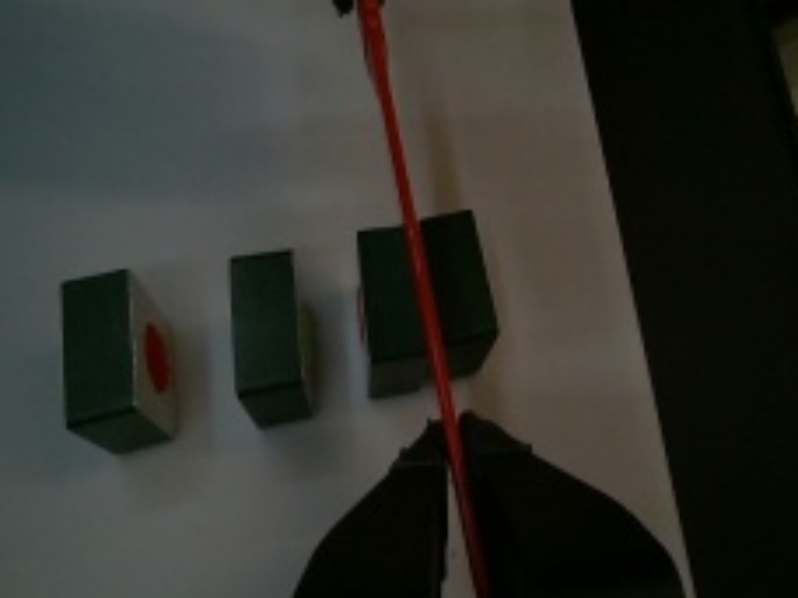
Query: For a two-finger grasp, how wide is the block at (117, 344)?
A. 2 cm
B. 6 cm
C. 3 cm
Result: C
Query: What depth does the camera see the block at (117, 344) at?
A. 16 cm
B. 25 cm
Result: A
